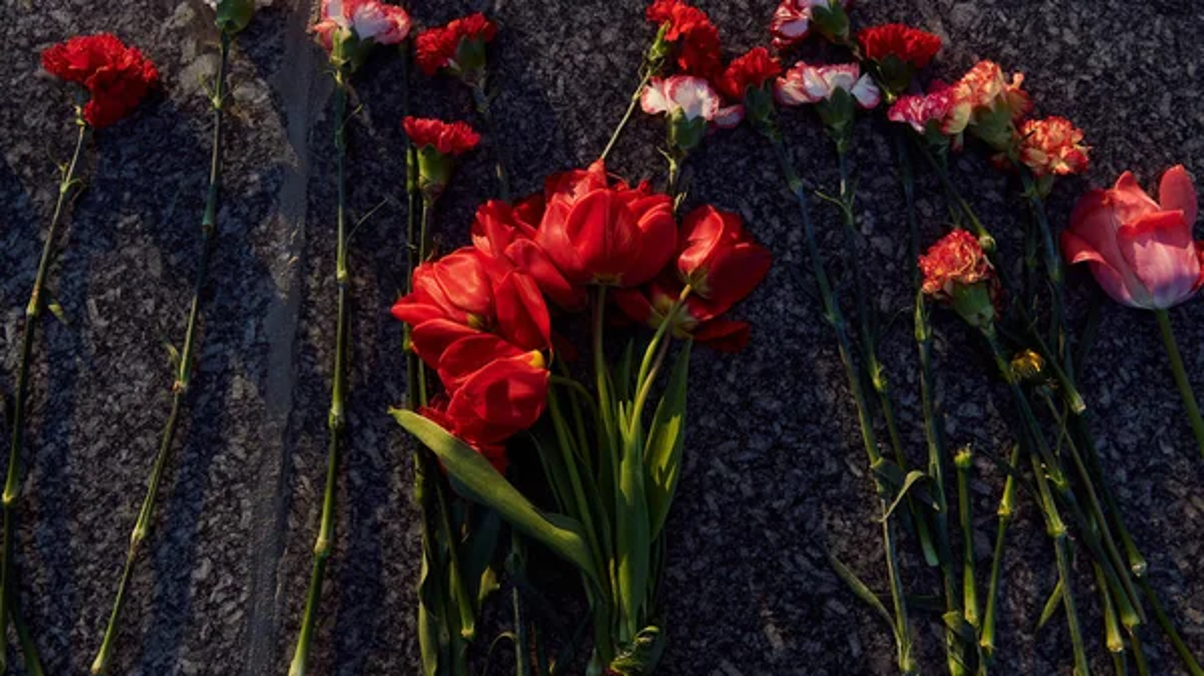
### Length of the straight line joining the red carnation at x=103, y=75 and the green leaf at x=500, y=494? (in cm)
35.4

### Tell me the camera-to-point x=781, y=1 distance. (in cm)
109.8

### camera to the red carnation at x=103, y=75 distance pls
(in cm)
106.7

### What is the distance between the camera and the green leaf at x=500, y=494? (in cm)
96.8

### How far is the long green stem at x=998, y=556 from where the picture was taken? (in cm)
100.0

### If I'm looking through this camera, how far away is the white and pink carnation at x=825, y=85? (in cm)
105.0

